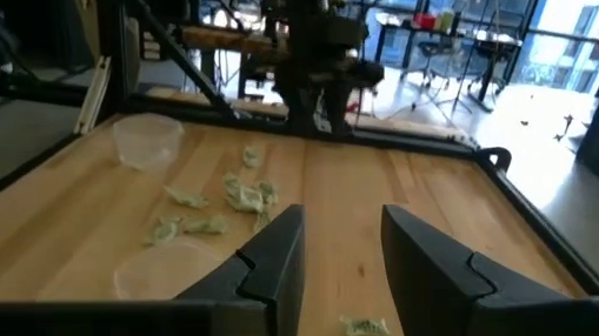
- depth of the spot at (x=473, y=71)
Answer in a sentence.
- That's 13.2 feet.
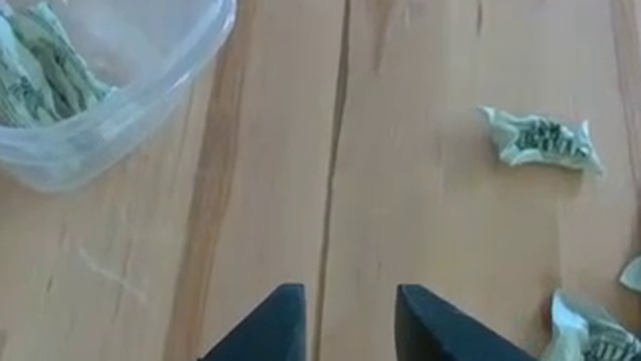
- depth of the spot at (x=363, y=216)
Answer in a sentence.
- That's 0.7 feet.
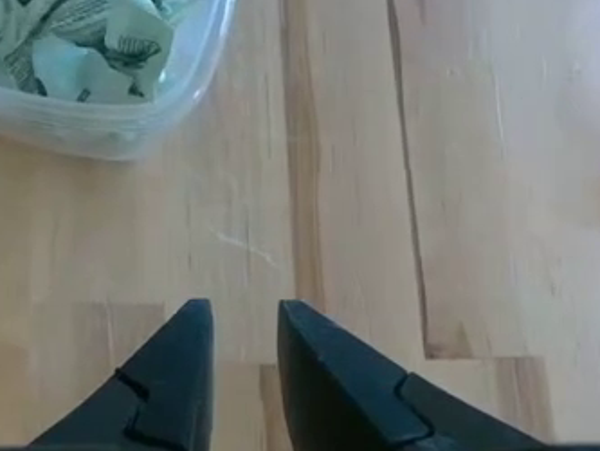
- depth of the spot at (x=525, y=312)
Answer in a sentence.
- That's 0.7 feet.
